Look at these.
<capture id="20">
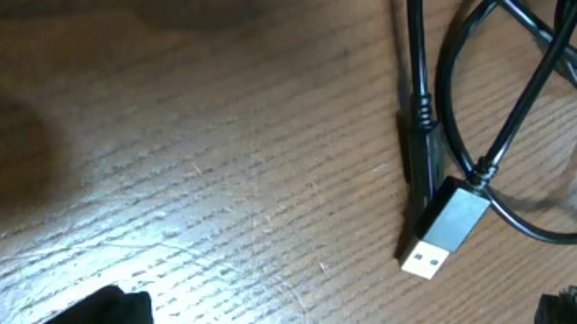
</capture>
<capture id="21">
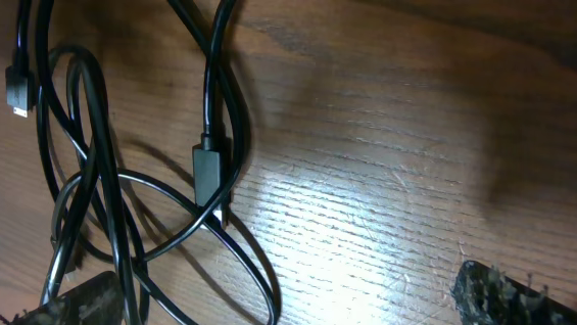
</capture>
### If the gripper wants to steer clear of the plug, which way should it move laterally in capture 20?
Left

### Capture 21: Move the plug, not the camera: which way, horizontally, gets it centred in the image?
Right

